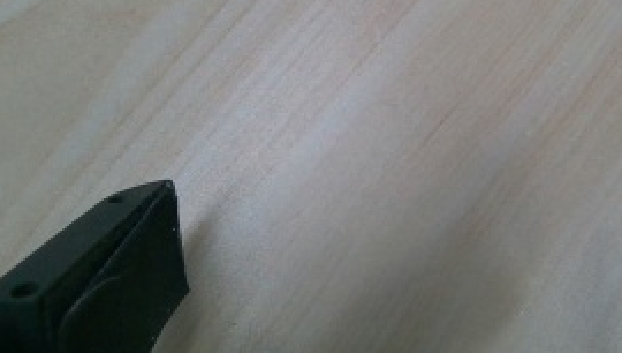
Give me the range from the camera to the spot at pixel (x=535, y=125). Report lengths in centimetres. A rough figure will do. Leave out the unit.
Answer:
13
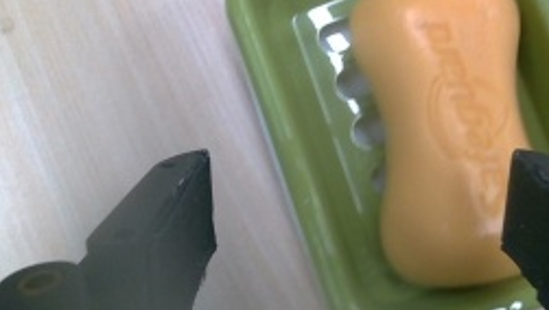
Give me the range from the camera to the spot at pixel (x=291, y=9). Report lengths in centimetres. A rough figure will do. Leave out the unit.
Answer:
16
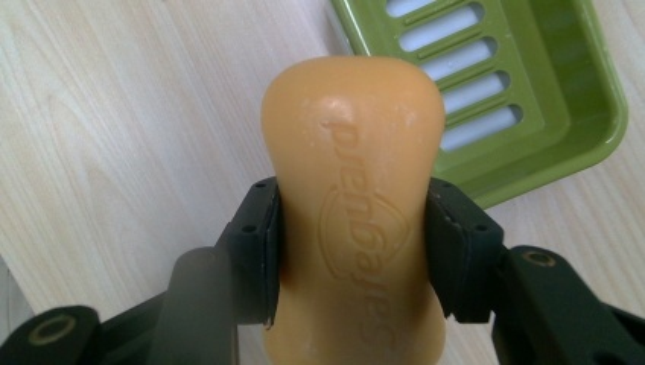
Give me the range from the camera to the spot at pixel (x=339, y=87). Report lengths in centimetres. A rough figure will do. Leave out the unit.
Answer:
8
